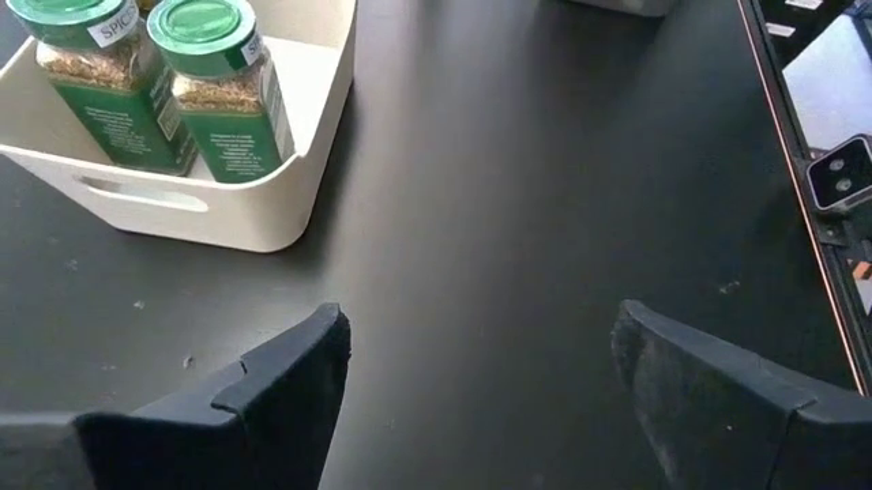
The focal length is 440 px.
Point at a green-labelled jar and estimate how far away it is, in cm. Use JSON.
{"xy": [205, 34], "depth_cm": 18.7}
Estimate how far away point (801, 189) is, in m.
0.35
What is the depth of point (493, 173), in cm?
32.0
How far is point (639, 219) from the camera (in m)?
0.32
